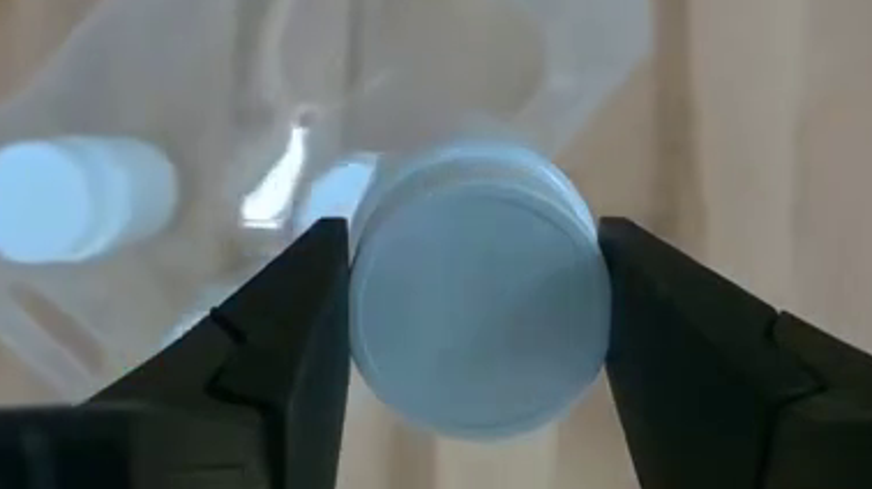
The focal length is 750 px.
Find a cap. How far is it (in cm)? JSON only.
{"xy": [474, 215], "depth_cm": 9.3}
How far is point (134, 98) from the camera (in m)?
0.29
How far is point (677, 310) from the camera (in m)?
0.08
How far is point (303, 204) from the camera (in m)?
0.29
